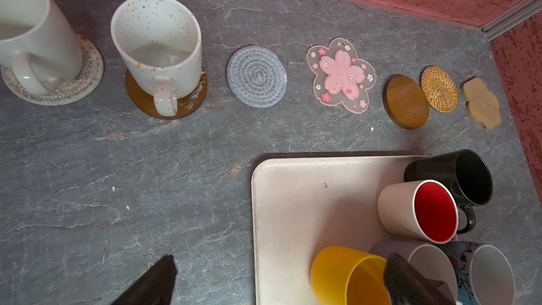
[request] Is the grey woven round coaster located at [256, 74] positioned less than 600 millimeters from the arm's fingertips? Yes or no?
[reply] yes
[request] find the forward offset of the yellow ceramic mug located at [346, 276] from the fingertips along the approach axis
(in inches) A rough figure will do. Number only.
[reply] 4
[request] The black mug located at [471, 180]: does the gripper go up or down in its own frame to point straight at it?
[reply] down
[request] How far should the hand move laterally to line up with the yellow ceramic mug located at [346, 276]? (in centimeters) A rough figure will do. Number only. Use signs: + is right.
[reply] 8
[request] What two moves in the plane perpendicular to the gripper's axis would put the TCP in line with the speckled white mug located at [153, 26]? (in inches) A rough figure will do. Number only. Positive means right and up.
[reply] -6, 3
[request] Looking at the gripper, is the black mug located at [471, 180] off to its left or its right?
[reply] right
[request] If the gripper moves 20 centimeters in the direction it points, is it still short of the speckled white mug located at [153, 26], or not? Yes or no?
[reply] yes
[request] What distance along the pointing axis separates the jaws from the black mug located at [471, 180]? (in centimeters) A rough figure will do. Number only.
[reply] 25
